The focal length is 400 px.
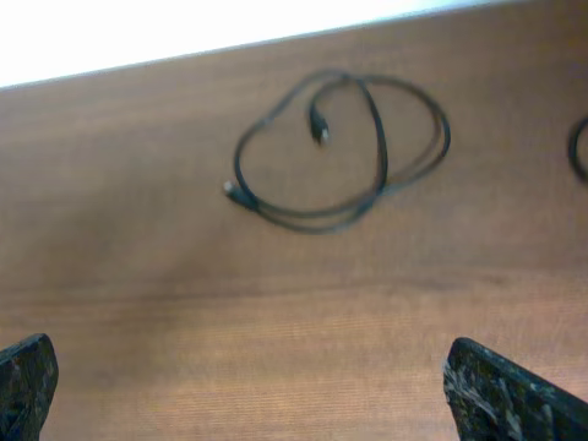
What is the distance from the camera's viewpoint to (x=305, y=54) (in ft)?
1.843

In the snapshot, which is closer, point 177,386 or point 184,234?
point 177,386

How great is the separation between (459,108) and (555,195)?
142 millimetres

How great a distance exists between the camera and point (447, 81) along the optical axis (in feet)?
1.662

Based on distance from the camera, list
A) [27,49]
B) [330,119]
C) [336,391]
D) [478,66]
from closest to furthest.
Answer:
[336,391] < [330,119] < [478,66] < [27,49]

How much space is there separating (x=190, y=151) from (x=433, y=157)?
0.276m

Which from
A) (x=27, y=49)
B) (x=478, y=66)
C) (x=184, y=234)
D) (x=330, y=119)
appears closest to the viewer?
(x=184, y=234)

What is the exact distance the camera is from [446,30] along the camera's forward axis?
0.565 m

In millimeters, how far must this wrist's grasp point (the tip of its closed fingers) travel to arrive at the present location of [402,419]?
252

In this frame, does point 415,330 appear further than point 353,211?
No

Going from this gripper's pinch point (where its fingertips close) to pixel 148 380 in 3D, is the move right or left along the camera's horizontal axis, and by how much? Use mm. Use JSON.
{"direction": "left", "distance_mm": 112}

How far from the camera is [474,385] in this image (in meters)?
0.088

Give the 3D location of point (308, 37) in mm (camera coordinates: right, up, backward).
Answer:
(19, 269, -586)

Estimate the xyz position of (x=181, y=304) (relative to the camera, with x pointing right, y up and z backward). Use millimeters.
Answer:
(-105, -78, -362)

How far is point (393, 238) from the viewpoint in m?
0.388

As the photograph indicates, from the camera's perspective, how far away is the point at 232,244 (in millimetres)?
396

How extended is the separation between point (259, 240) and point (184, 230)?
8.1 centimetres

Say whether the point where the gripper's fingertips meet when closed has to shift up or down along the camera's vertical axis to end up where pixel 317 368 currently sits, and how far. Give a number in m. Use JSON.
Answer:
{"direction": "down", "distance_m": 0.085}

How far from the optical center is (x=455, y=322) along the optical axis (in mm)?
340

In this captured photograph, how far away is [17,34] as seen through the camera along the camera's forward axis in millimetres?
532

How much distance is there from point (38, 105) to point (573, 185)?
0.676 m

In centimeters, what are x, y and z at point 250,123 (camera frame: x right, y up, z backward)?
(-5.5, 12.2, -49.3)

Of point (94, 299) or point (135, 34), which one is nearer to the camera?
point (94, 299)

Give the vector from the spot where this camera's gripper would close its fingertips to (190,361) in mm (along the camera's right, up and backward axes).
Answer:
(-78, -87, -238)

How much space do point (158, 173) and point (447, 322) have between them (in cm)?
33.9

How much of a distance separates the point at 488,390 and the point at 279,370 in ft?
0.861

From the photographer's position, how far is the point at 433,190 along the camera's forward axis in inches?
16.37
